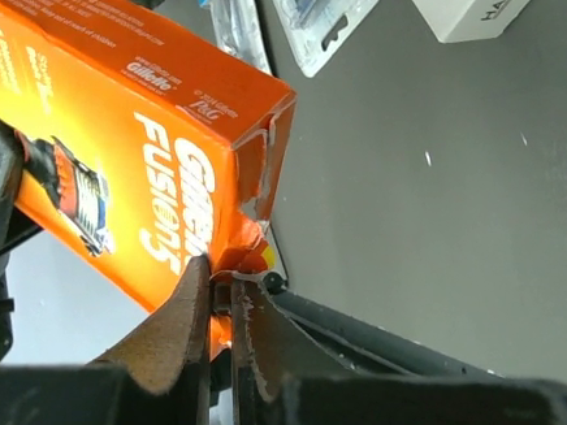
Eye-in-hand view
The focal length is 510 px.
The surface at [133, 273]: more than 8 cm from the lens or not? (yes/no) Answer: yes
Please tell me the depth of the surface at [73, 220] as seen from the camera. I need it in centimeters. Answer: about 17.9 cm
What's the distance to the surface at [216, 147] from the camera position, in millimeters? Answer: about 102 mm
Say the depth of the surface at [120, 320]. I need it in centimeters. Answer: about 83.1 cm
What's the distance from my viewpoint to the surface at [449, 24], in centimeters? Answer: about 20.6 cm
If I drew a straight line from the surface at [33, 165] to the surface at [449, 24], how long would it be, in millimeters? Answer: about 168 mm
